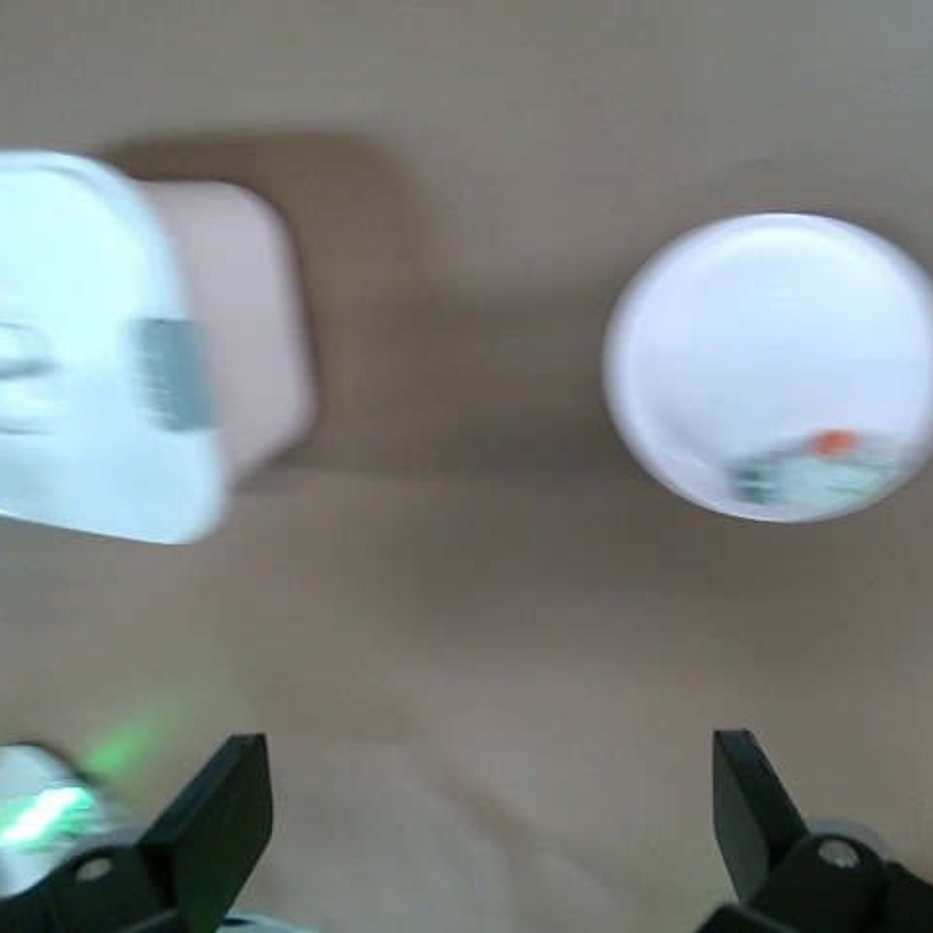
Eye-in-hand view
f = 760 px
Query: As a diptych made by cutting this image in two, which panel shows the part of the white box at (34, 387), right or left?
Result: left
Query: A person stands in front of the camera, facing it. Which of their hands, right or left, is nearer to the white box at (34, 387)?
Result: right
